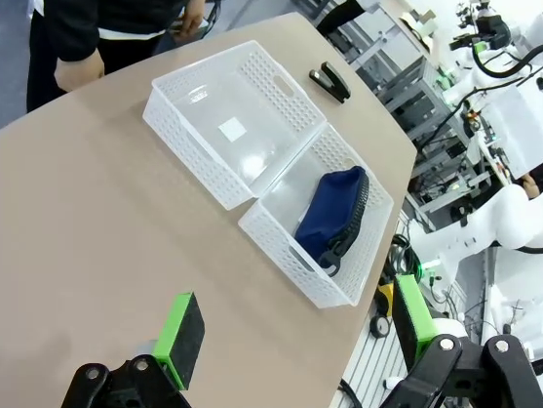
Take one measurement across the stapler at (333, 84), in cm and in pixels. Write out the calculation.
Real size ~ 9.7 cm
Edge pixels: (321, 71), (347, 98)
Size in pixels = sqrt((347 - 321)**2 + (98 - 71)**2) = 37 px
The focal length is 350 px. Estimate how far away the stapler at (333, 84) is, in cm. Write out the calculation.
Distance from the camera = focal length * real size / size in pixels = 350 * 9.7 / 37 = 91.8 cm
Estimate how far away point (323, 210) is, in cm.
59.7
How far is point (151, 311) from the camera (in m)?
0.39
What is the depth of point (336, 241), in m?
0.52
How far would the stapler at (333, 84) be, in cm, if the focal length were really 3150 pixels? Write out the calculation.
Distance from the camera = focal length * real size / size in pixels = 3150 * 9.7 / 37 = 825.8 cm
